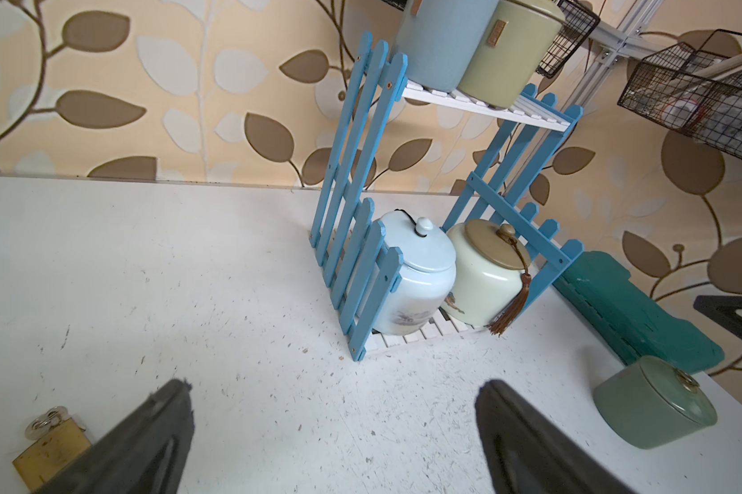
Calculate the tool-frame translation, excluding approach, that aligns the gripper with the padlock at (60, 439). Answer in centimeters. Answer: 21.6 centimetres left, 15.6 centimetres down
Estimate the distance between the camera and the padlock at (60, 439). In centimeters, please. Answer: 23.2 centimetres
